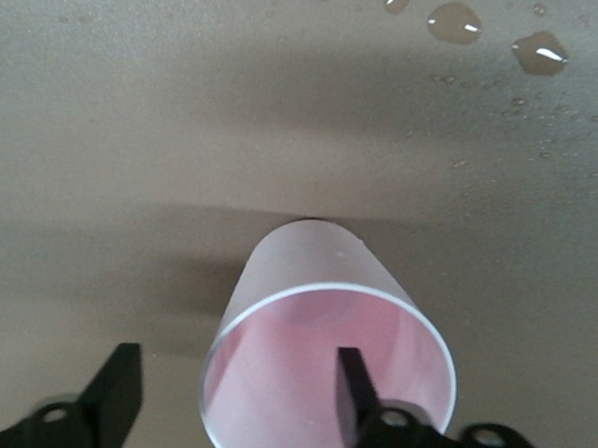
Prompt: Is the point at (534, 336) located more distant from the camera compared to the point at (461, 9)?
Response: yep

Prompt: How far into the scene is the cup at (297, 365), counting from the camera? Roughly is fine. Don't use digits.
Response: two hundred twelve millimetres

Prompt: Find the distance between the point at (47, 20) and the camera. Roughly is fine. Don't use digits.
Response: one hundred eighty-four millimetres

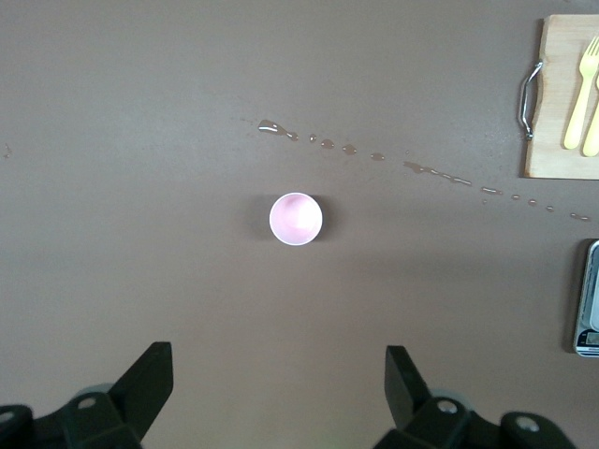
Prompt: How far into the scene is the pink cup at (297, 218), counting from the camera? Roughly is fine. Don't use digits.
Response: six hundred six millimetres

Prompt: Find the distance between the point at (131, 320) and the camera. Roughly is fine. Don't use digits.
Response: six hundred fifty-one millimetres

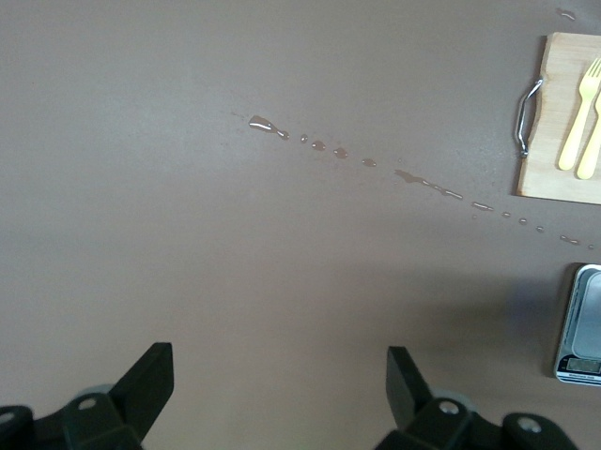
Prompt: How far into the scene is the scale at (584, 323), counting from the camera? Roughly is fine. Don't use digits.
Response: five hundred seventy millimetres

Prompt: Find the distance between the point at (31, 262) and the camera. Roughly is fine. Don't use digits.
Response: six hundred twenty-one millimetres

